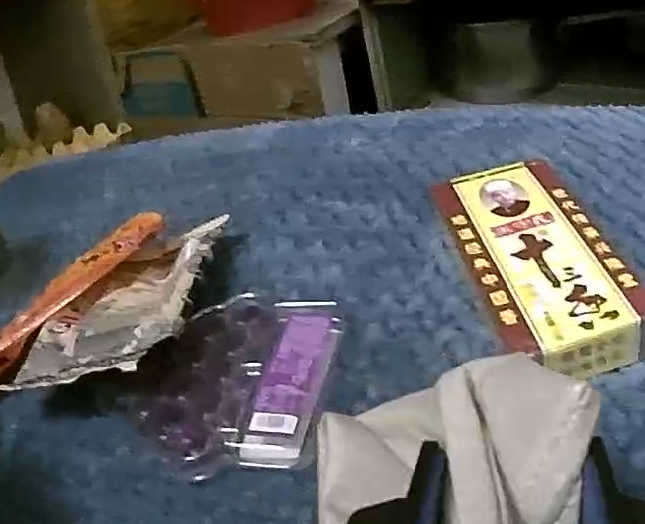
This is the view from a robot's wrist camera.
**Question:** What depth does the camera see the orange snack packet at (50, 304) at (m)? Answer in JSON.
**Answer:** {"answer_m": 0.282}

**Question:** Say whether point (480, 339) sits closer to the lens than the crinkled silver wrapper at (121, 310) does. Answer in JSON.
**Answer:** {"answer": true}

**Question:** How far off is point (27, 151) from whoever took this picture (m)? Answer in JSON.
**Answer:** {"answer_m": 0.843}

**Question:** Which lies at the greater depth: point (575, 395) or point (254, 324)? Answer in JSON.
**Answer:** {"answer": "point (254, 324)"}

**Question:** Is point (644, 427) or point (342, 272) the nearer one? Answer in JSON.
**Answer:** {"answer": "point (644, 427)"}

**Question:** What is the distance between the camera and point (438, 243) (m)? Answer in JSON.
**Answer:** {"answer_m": 0.279}

